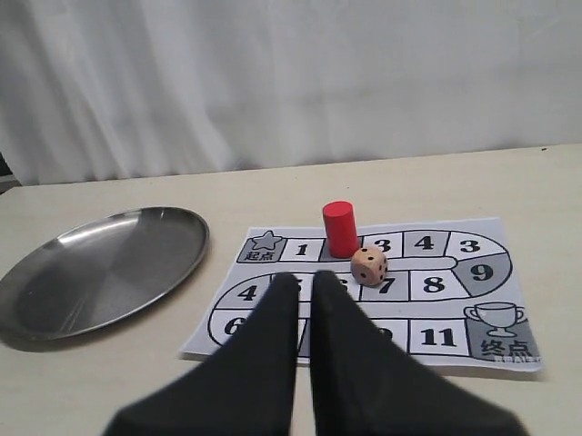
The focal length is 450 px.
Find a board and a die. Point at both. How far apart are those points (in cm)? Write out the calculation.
Board: pixel (447, 302), depth ≈ 40.4 cm
Die: pixel (368, 265), depth ≈ 43.0 cm
Offset across the image ≈ 7.2 cm
Depth offset = 43.0 - 40.4 = 2.6 cm
Total distance = √(offset across the image² + depth offset²) = √(7.2² + 2.6²) = 7.7 cm
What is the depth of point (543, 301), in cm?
38.7
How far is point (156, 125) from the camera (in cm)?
77.9
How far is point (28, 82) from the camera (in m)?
0.79
